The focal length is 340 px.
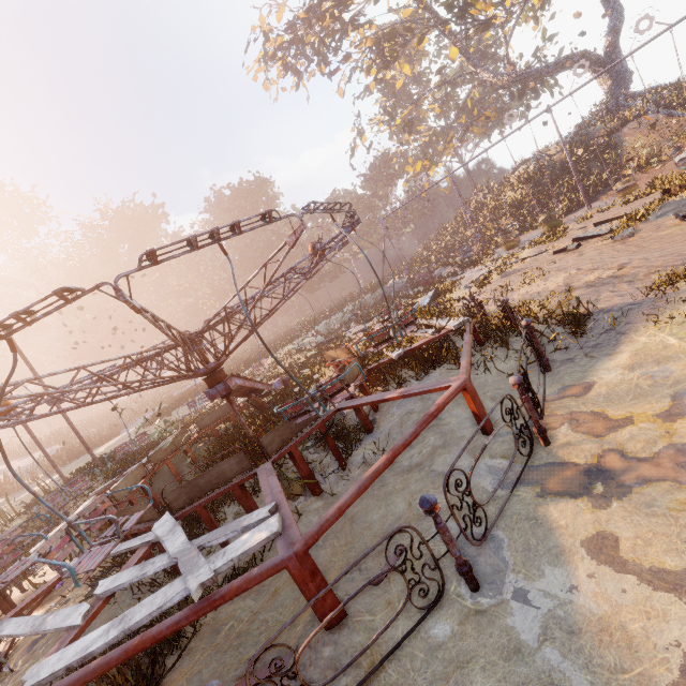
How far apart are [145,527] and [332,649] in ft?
14.2

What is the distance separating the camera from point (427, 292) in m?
20.9

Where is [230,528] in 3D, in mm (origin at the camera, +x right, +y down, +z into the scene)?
(-1362, 2262, 4172)

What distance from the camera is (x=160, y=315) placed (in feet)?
201

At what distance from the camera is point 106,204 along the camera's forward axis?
66.5m

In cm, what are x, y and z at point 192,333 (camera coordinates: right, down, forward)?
(-368, -22, 838)

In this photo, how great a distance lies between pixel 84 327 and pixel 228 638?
61208mm

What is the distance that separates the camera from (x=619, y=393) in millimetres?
4410

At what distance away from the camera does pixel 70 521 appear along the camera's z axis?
4059 millimetres

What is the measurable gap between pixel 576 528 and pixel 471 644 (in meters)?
1.36

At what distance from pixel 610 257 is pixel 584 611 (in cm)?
962

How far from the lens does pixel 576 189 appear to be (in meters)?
23.8

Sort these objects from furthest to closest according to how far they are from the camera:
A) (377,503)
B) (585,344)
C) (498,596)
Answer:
(585,344) > (377,503) > (498,596)

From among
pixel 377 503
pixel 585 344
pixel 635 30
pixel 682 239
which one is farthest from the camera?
pixel 635 30

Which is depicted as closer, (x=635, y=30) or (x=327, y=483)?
(x=327, y=483)

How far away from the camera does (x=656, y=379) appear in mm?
4281

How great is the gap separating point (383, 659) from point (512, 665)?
3.15 feet

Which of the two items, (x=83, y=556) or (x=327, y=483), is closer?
(x=83, y=556)

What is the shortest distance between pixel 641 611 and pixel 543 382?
3.31m

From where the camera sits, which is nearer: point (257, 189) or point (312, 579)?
point (312, 579)

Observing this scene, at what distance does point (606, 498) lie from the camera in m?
3.22

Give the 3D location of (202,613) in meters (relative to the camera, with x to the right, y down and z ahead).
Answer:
(-1.32, 2.53, 3.21)

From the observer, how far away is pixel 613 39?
26516 mm
